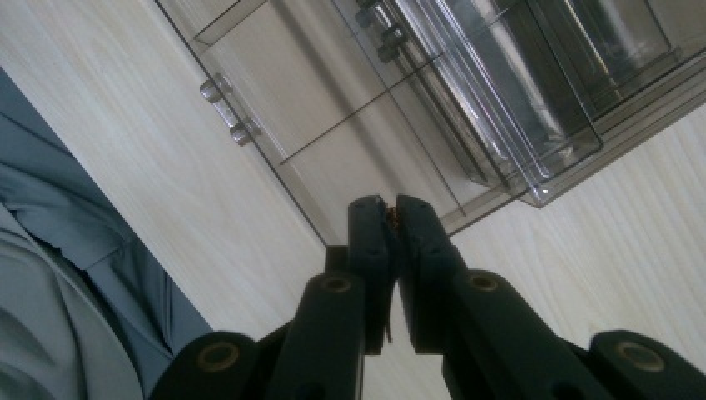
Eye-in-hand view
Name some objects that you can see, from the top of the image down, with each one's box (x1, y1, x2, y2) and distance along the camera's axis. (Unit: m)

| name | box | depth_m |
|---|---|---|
| clear plastic box | [155, 0, 706, 243] | 0.265 |
| gray cloth | [0, 68, 210, 393] | 0.307 |
| gray cloth | [0, 205, 142, 400] | 0.295 |

